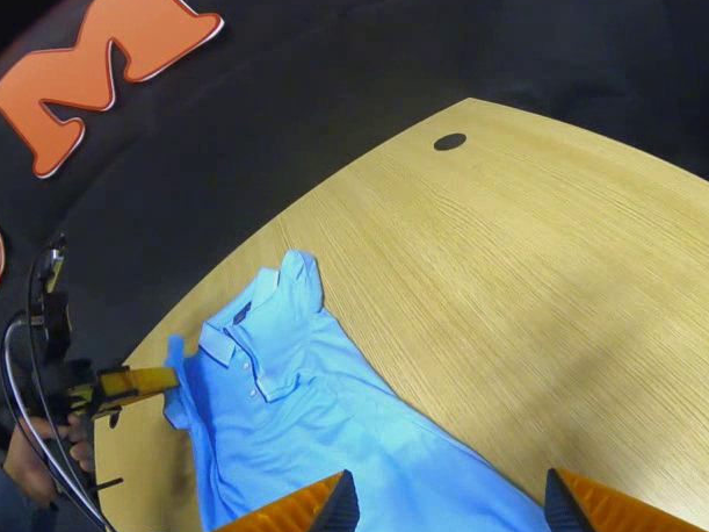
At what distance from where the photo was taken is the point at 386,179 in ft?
1.83

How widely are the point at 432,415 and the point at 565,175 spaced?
0.32 m

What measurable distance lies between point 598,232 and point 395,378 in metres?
0.23

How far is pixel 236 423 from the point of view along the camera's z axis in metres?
0.35

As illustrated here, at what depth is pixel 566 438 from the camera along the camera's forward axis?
0.19 metres

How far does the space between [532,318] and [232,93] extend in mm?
520

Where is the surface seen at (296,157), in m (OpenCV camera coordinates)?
(-0.106, -0.211, 0.615)

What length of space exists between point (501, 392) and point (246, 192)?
21.37 inches

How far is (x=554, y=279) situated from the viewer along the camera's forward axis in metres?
0.28

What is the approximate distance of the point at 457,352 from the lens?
0.28m

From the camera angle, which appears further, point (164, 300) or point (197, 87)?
point (164, 300)

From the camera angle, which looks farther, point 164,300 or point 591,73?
point 164,300

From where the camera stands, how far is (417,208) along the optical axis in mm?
460

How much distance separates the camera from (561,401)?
0.21 metres

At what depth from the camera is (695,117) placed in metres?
0.43

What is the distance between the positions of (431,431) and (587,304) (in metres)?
0.16

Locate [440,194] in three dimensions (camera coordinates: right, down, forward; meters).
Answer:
(0.104, -0.104, 0.455)

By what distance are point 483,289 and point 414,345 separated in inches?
3.25

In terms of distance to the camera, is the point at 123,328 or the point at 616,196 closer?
the point at 616,196

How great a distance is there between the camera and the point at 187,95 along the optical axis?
1.482ft

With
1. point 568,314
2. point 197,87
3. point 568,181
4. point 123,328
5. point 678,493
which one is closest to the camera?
point 678,493

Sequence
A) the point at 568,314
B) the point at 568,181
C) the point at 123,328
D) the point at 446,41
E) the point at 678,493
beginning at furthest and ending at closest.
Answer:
the point at 123,328 → the point at 446,41 → the point at 568,181 → the point at 568,314 → the point at 678,493

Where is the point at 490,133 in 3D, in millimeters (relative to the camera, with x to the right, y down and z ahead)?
(192, -238, 512)
